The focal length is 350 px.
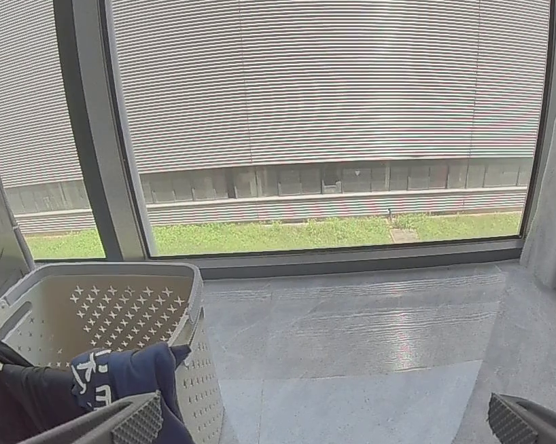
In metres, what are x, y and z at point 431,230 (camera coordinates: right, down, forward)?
(0.559, 0.032, 1.213)

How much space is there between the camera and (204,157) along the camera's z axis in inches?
44.70

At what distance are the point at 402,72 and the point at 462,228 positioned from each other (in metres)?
0.61

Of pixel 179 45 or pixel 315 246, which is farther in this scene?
pixel 315 246

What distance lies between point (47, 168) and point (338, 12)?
110.2 cm

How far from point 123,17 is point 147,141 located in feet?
1.30

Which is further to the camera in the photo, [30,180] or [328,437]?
[30,180]

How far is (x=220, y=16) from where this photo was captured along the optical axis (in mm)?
947

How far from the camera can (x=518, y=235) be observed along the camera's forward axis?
3.922 feet

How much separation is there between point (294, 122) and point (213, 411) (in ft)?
2.71

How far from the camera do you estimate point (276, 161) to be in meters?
1.13

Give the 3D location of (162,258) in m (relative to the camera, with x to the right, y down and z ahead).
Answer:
(-0.430, 0.134, 1.287)

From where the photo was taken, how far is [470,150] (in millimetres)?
1078

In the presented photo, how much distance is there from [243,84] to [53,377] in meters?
0.90

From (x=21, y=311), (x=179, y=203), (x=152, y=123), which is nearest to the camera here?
(x=21, y=311)

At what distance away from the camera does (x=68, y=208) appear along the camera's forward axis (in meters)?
1.21

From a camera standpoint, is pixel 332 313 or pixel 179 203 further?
pixel 179 203

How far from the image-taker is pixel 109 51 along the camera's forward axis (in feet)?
3.24

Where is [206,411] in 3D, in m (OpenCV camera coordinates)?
(-0.133, 0.337, 0.584)

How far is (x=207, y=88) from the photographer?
1041mm

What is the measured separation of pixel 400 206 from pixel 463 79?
477 mm

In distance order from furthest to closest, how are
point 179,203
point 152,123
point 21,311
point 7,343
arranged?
point 179,203, point 152,123, point 21,311, point 7,343

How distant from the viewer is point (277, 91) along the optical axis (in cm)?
103.7
